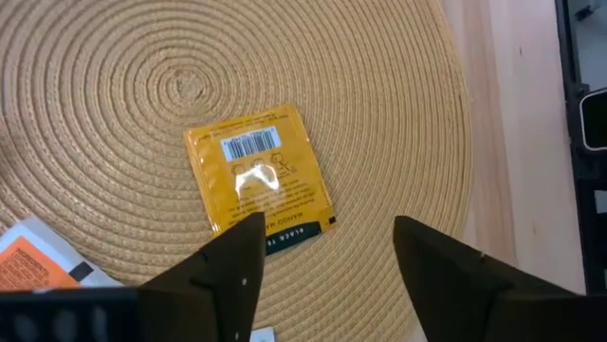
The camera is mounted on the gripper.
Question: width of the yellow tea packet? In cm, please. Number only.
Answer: 6.6

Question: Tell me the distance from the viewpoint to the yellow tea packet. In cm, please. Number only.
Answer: 16.8

